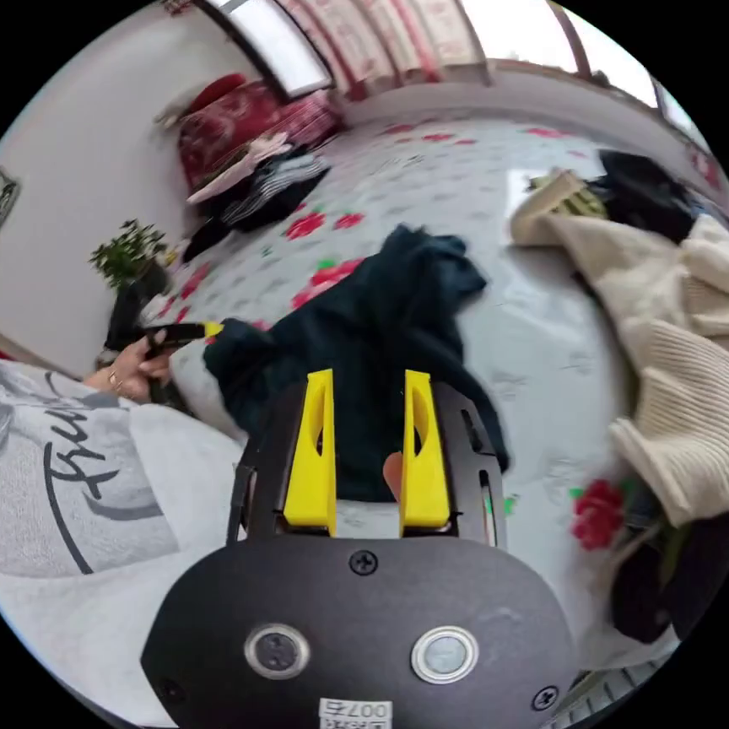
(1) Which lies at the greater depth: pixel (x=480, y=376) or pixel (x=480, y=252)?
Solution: pixel (x=480, y=252)
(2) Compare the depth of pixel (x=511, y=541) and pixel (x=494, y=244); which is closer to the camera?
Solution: pixel (x=511, y=541)
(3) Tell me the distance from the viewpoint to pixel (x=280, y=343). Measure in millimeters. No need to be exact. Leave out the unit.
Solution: 411
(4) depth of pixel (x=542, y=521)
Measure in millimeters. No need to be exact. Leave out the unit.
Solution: 199
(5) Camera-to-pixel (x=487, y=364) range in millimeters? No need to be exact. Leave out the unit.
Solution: 312
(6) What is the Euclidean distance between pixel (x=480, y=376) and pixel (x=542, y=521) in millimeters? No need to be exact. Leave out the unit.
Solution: 207
